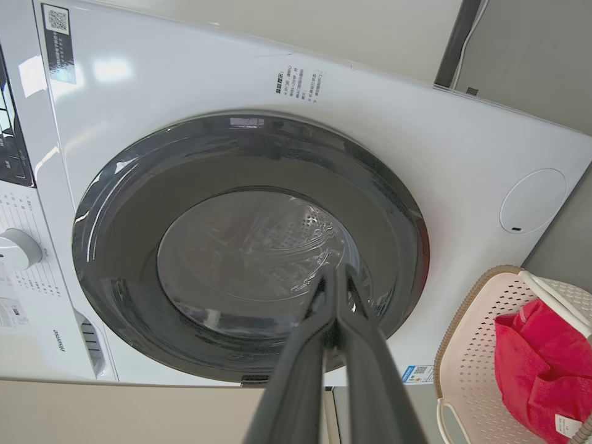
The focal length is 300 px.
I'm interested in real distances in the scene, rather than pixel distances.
Q1. need distance pixel (x=67, y=280) to pixel (x=158, y=171)
No need to be exact.
A1. 28cm

Q2. What is the depth value of pixel (x=428, y=375)? No need to be exact.
A2. 65cm

Q3. Which one is more distant from the lens: pixel (x=393, y=93) or pixel (x=67, y=280)?
A3. pixel (x=67, y=280)

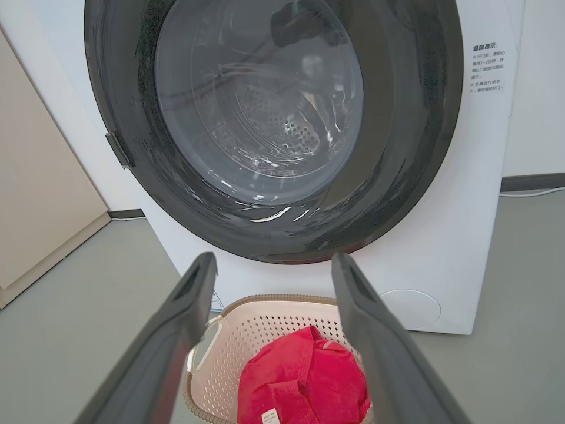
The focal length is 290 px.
Q4. need distance pixel (x=252, y=50) to pixel (x=159, y=267)
No need to be exact.
A4. 91cm

Q5. What is the depth value of pixel (x=252, y=50)? No need to be exact.
A5. 42cm

Q6. Which one is more distant from the lens: pixel (x=202, y=172) or pixel (x=159, y=267)?
A6. pixel (x=159, y=267)

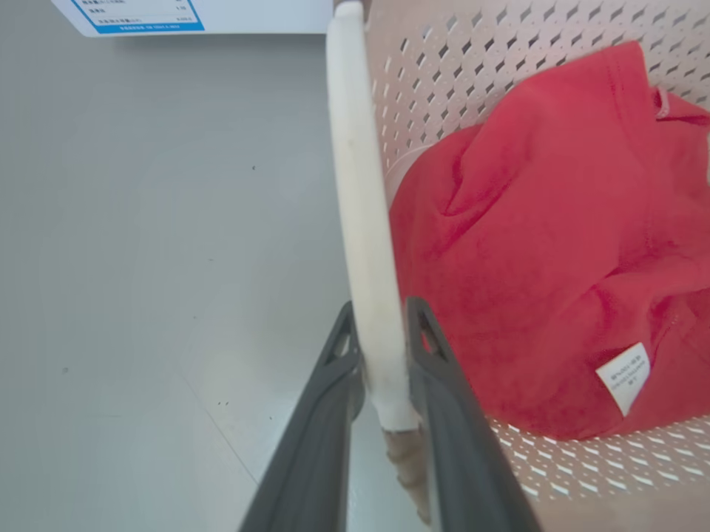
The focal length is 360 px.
Q7. need distance pixel (x=14, y=114) to pixel (x=481, y=73)
No need to be exact.
A7. 34cm

Q8. What is the depth value of pixel (x=14, y=114)? No need to be exact.
A8. 30cm

Q9. Which one is more distant from the lens: pixel (x=470, y=96) or pixel (x=125, y=363)?
A9. pixel (x=125, y=363)

